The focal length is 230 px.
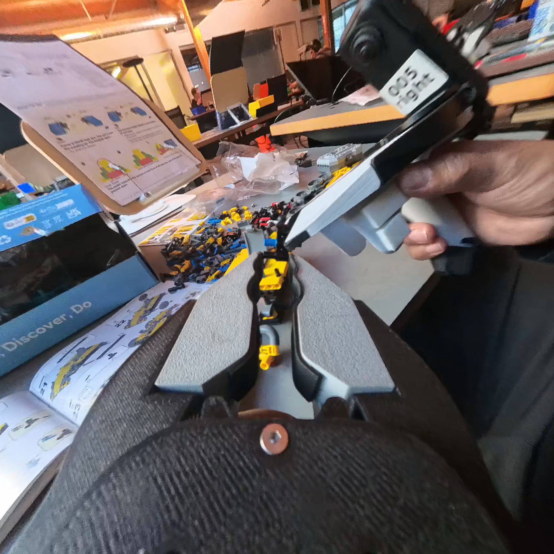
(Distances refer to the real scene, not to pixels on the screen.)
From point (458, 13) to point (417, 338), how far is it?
691.1 centimetres

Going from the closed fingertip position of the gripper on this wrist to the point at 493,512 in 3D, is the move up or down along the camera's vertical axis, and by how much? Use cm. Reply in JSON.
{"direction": "down", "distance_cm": 5.9}

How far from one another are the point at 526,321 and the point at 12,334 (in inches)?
21.75

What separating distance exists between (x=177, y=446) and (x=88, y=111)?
2.359 feet

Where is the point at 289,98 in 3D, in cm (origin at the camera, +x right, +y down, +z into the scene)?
(23.6, -342.6, 446.9)

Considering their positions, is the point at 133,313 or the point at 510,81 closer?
the point at 133,313

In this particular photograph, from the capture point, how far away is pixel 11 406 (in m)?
0.219

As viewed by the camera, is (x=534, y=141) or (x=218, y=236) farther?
(x=218, y=236)

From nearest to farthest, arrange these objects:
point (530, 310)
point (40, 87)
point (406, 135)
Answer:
point (406, 135), point (530, 310), point (40, 87)

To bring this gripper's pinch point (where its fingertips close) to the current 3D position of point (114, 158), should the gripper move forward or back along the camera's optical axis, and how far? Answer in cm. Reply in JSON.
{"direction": "forward", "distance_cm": 35.7}

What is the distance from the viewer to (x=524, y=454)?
0.541 ft

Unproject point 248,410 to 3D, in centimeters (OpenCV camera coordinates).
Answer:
(-2.0, 9.4, 16.3)

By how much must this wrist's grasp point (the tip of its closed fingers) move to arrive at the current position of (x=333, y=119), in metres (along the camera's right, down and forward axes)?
(0.161, -0.439, 0.515)

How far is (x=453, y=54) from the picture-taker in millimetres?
155

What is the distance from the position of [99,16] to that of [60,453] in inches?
299.04

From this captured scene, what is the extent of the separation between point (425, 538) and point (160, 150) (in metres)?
0.742

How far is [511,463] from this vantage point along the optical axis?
16.5 cm

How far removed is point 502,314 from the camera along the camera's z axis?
247 mm

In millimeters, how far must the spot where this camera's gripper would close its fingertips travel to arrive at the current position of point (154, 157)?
591

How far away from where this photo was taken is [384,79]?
0.177 metres

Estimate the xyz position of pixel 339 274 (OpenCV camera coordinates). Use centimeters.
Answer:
(7.0, -0.3, 26.2)

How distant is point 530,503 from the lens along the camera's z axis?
14.3 cm

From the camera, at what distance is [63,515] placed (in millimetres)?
43

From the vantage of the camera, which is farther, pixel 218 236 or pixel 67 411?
pixel 218 236

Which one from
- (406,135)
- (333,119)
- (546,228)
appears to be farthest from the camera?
(333,119)

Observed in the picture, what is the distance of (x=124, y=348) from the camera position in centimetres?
24.6
